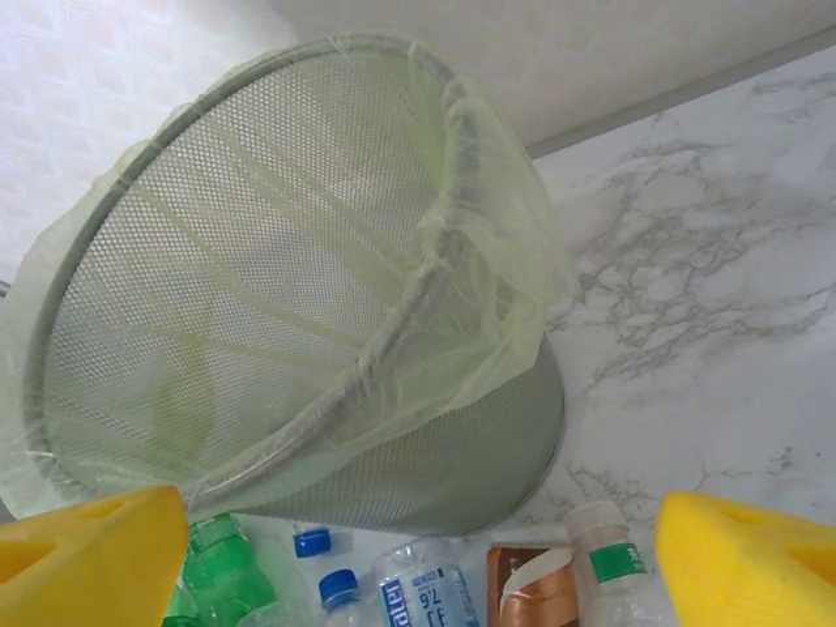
The green label at x=617, y=561: lateral and vertical shift needed to align the TCP?
1) 12.3 cm to the right; 20.0 cm down 2) 12.3 cm to the left; 20.0 cm up 3) 12.3 cm to the right; 20.0 cm up 4) 12.3 cm to the left; 20.0 cm down
Answer: 1) 12.3 cm to the right; 20.0 cm down
Tell me how much farther the gripper must advance to line up with the green label at x=617, y=561.
1) 26.8 cm 2) 15.9 cm 3) 9.4 cm 4) 45.2 cm
Answer: 2) 15.9 cm
